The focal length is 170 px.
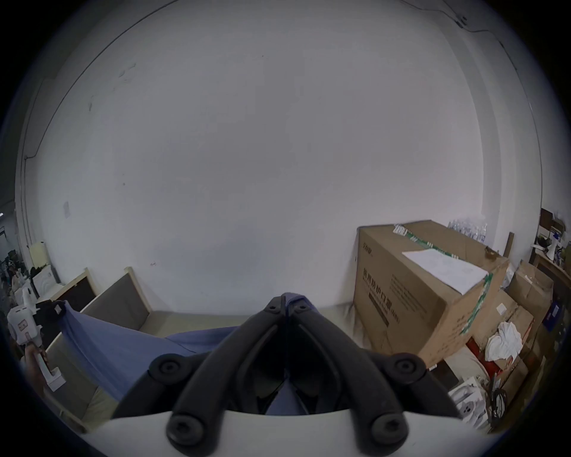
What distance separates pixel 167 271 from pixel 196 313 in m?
0.352

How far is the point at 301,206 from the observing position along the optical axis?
788 millimetres

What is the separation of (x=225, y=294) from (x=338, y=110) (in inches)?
46.04

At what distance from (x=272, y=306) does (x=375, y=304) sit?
0.786 metres

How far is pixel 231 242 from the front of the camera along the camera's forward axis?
834 millimetres

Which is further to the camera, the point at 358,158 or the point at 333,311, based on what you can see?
the point at 333,311

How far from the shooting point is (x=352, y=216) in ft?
2.649

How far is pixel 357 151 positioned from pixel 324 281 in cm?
70.9

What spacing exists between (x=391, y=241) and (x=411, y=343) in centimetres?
43.0

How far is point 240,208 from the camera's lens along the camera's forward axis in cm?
78.4

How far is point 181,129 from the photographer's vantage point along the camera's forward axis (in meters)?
0.653

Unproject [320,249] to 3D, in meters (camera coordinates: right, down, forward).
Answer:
(0.181, 0.105, 0.856)

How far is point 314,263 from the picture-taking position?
880mm

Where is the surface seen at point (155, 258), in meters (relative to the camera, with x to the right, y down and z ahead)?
(-0.822, 0.191, 0.858)

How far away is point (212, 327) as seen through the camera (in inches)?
33.79

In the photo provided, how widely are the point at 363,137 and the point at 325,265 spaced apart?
0.691 meters

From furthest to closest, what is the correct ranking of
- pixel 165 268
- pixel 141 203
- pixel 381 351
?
pixel 165 268 > pixel 141 203 > pixel 381 351

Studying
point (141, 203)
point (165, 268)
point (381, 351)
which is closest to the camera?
point (381, 351)

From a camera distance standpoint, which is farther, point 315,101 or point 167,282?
point 167,282

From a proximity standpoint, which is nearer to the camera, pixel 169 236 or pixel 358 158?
pixel 358 158

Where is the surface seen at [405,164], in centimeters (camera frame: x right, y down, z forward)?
(64.5, -34.6, 71.7)

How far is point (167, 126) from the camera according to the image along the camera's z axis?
0.639m

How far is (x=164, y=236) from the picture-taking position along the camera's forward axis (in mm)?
818
